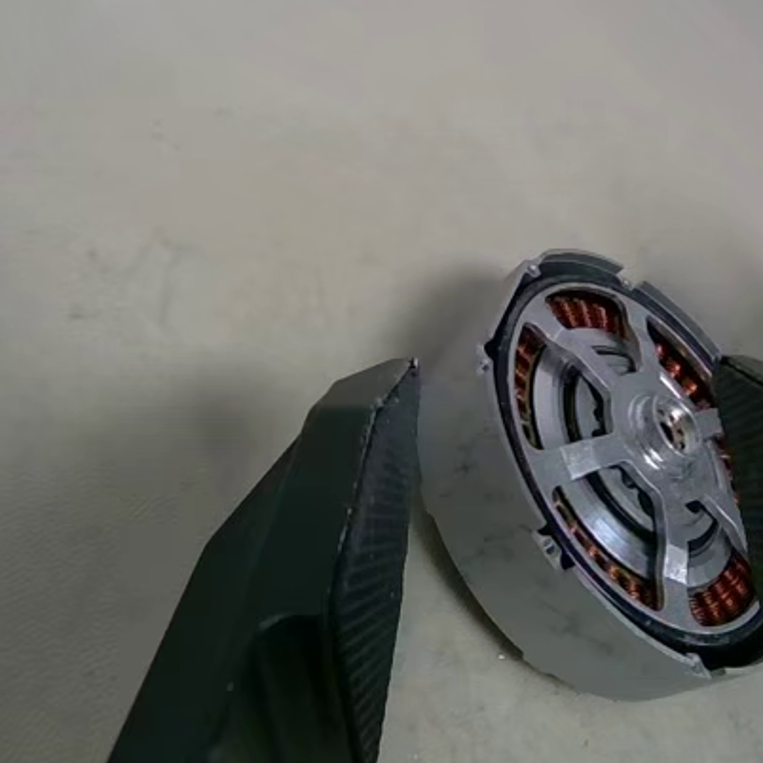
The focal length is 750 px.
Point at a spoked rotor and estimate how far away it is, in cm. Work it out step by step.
Pixel: (636, 426)
Endpoints: (539, 256), (620, 699)
Span in pixels = √((620 − 539)² + (699 − 256)²) = 450 px
Real span ≈ 8.1 cm
Distance from the camera = focal length × real span / span in pixels = 750 × 8.1 / 450 = 13.5 cm
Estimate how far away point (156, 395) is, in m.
0.114
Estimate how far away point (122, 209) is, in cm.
13.1
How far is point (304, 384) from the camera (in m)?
0.133
